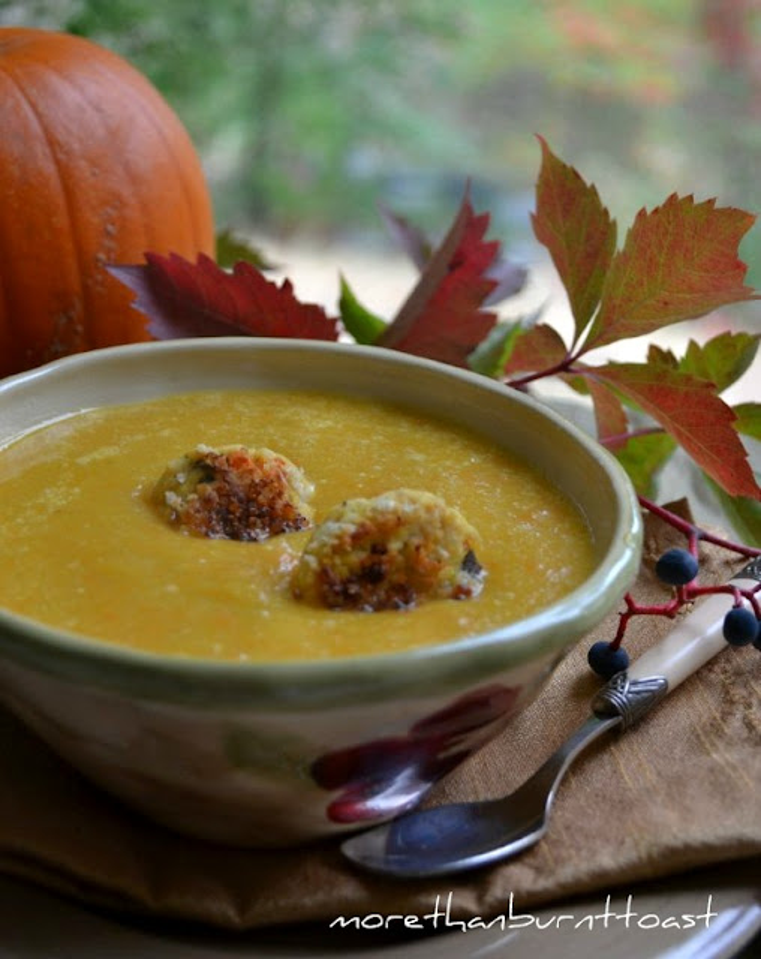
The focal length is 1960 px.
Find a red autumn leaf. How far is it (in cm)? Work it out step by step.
Position in the image: (219, 301)
Edge pixels: (111, 271), (336, 322)
Span in pixels = sqrt((336 - 111)^2 + (322 - 271)^2) = 231 px
Real span: about 6.5 cm
Distance from the camera = focal length * real span / span in pixels = 1960 * 6.5 / 231 = 55.2 cm
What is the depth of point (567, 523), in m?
0.470
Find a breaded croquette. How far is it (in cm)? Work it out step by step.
Position in the image: (388, 555)
Edge pixels: (294, 570), (477, 543)
Span in pixels = sqrt((477 - 294)^2 + (570 - 543)^2) = 185 px
Real span: about 4.1 cm
Distance from the camera = focal length * real span / span in pixels = 1960 * 4.1 / 185 = 43.4 cm
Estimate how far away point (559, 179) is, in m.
0.520
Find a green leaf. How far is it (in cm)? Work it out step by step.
Position in the image: (574, 234)
Edge pixels: (543, 138), (586, 325)
Span in pixels = sqrt((586 - 543)^2 + (325 - 138)^2) = 192 px
Real span: about 5.1 cm
Distance from the camera = focal length * real span / span in pixels = 1960 * 5.1 / 192 = 52.1 cm
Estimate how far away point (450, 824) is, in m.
0.428
